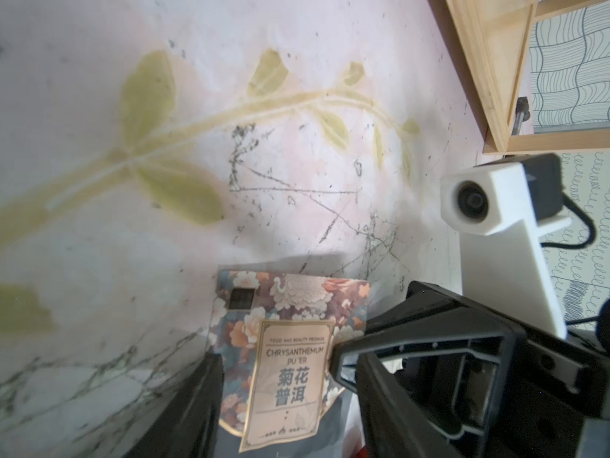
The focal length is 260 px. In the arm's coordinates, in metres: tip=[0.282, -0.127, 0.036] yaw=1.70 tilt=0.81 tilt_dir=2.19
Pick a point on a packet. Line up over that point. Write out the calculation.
Packet: at (293, 357)
Spot straight below the gripper: (265, 350)
Gap right in the picture ≈ 0.013 m
Gap up in the picture ≈ -0.008 m
Picture right, in the arm's axes = (cos(yaw), sin(yaw)) = (cos(1.70), sin(1.70)) = (-0.129, 0.992)
Picture up, in the arm's axes = (-sin(yaw), cos(yaw)) = (-0.992, -0.129)
Move = gap right × picture right + gap up × picture up = 0.013 × (-0.129, 0.992) + (-0.008) × (-0.992, -0.129) = (0.006, 0.014) m
Target = tip + move = (0.282, -0.127) + (0.006, 0.014) = (0.288, -0.113) m
Distance to move = √(0.006² + 0.014²) = 0.015 m
Lined up to begin with (within 0.02 m)? 0.015 < 0.02, so yes
